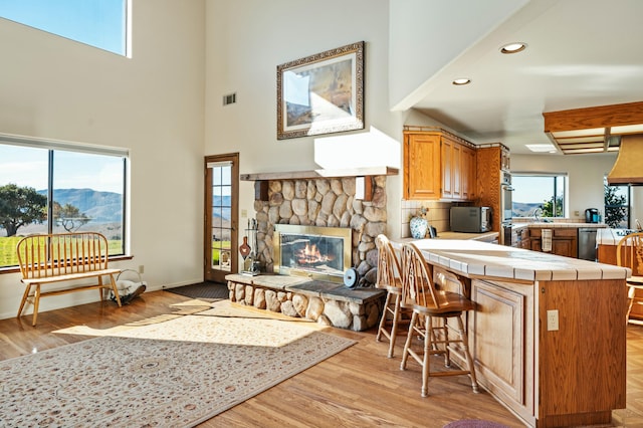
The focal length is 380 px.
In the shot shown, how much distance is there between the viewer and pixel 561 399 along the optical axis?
7.40ft

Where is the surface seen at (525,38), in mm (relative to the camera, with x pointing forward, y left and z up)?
(2588, -1376, 1180)

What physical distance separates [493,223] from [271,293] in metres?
3.37

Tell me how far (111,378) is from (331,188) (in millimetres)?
3155

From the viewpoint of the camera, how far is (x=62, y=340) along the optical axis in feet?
12.3

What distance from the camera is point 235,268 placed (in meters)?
6.23

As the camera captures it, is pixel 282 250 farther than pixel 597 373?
Yes

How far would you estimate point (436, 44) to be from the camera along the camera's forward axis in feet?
9.90

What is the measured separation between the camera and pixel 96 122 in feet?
17.2

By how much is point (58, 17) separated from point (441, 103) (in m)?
4.96

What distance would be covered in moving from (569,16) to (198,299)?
16.5 ft

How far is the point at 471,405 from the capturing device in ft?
8.37

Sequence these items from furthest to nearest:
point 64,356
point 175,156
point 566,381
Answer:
point 175,156
point 64,356
point 566,381

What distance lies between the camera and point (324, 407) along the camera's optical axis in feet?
8.32

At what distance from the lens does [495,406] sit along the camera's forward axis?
253 centimetres

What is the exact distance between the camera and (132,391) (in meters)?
2.71

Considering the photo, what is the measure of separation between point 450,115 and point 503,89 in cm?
114

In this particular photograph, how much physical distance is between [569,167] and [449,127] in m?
4.12

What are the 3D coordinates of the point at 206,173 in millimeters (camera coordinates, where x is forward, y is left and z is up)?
(6605, 1976, 699)

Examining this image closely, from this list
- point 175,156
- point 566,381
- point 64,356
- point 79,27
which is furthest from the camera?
point 175,156

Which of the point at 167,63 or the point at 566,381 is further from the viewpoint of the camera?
the point at 167,63

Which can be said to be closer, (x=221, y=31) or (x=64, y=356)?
(x=64, y=356)

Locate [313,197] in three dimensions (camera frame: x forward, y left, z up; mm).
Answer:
(5207, 102, 224)
